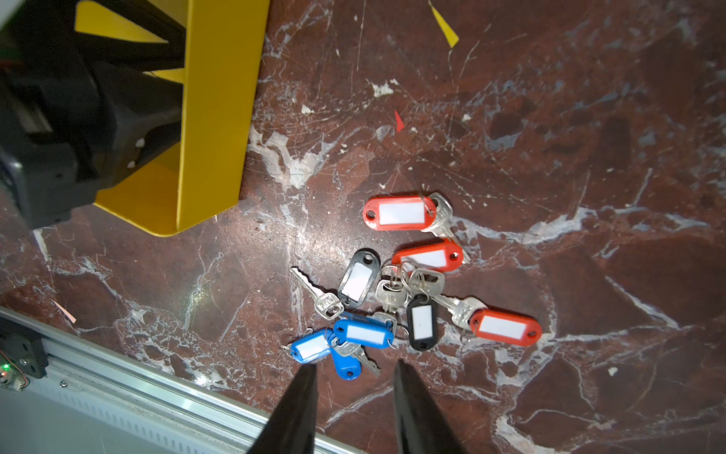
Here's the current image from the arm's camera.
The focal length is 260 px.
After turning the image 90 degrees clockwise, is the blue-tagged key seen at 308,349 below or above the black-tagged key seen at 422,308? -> above
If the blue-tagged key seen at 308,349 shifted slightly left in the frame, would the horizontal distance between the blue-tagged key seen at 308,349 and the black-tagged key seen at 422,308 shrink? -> no
